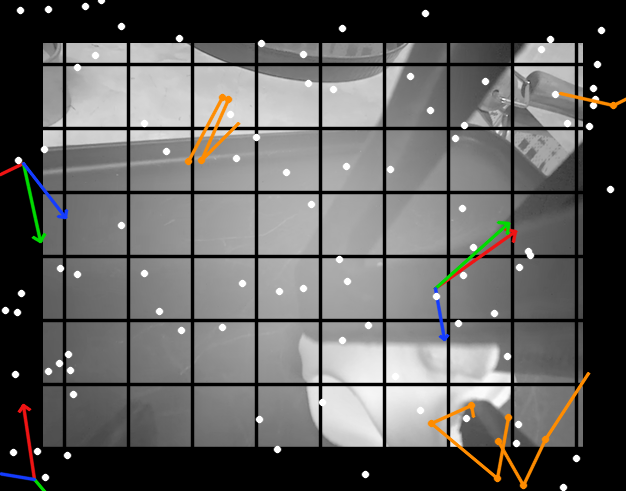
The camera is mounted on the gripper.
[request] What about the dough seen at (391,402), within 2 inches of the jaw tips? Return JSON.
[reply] {"answer": true}
